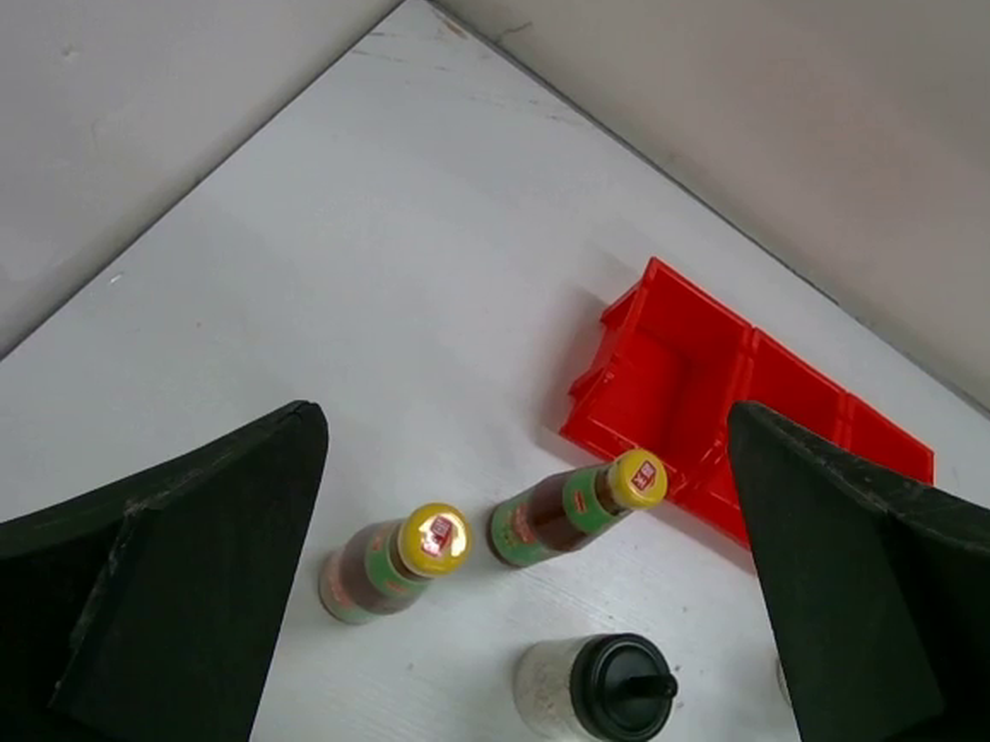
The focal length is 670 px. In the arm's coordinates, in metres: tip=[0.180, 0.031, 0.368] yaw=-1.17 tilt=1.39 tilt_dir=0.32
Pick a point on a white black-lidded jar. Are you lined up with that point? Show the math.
White black-lidded jar: at (606, 686)
Where the gripper would land if lowered straight down: (313, 600)
Gap right in the picture ≈ 0.161 m
Gap up in the picture ≈ -0.052 m
Picture right, in the arm's axes = (cos(yaw), sin(yaw)) = (cos(-1.17), sin(-1.17)) = (0.390, -0.921)
Picture up, in the arm's axes = (-sin(yaw), cos(yaw)) = (0.921, 0.390)
Move = gap right * picture right + gap up * picture up = 0.161 * (0.390, -0.921) + (-0.052) * (0.921, 0.390) = (0.015, -0.169) m
New position = tip + move = (0.180, 0.031) + (0.015, -0.169) = (0.195, -0.138) m
Distance to move = sqrt(0.015^2 + (-0.169)^2) = 0.170 m
Lined up (within 0.02 m)? 0.170 >= 0.02, so no
